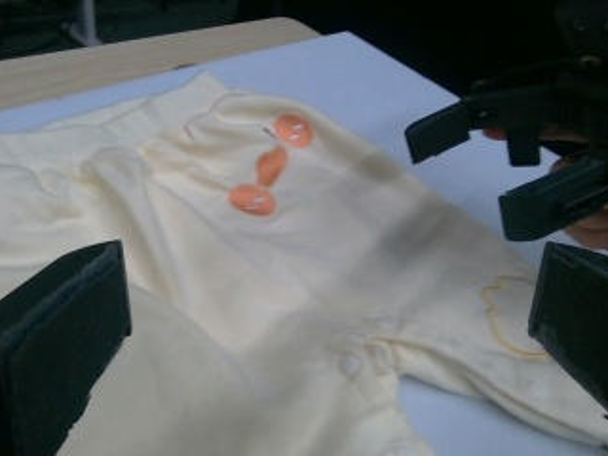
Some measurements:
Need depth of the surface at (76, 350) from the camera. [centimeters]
about 6.5 centimeters
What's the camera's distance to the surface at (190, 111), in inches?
about 11.3 inches
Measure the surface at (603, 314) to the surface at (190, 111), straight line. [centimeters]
about 27.1 centimeters
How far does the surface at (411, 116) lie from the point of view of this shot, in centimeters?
about 44.4 centimeters
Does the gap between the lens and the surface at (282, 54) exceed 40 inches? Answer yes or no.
no
